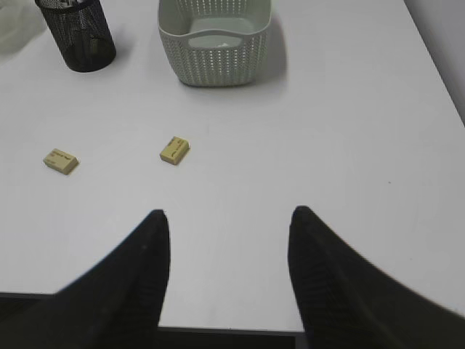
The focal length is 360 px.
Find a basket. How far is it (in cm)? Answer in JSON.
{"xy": [215, 39], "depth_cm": 48.2}
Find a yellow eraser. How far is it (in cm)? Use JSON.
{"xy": [176, 148], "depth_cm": 41.4}
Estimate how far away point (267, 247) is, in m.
0.345
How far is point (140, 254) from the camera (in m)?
0.089
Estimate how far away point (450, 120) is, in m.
0.439
